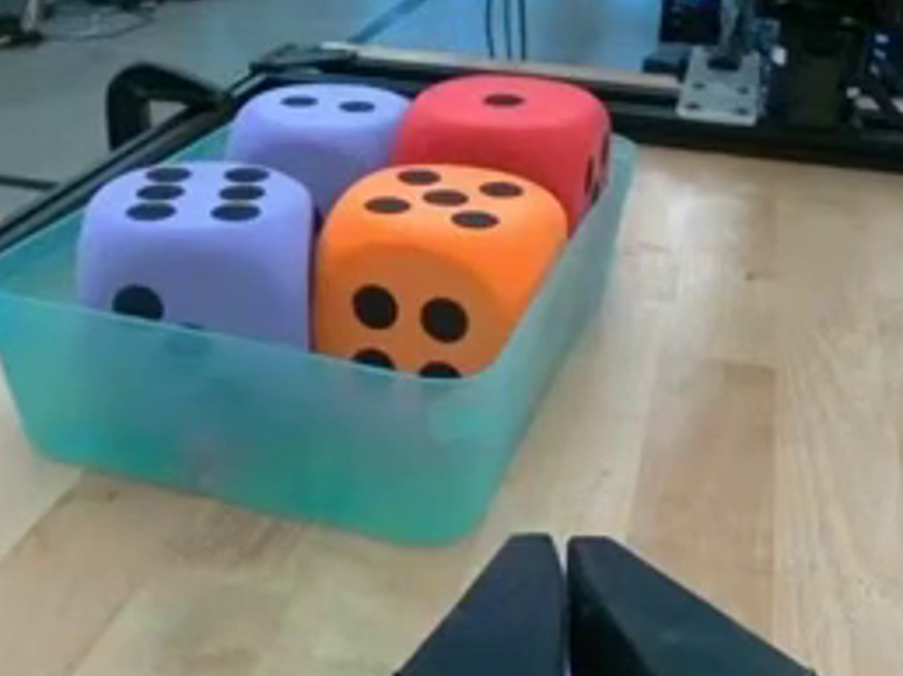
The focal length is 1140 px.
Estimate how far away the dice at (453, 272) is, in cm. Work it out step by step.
True size ≈ 7.5 cm
Edges: (321, 246), (538, 289)
Size in pixels = √((538 - 321)² + (289 - 246)²) = 221 px
Depth = focal length · true size / size in pixels = 1140 · 7.5 / 221 = 38.7 cm
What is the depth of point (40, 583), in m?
0.34
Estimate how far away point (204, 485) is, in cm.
38.0
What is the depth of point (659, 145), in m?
0.72
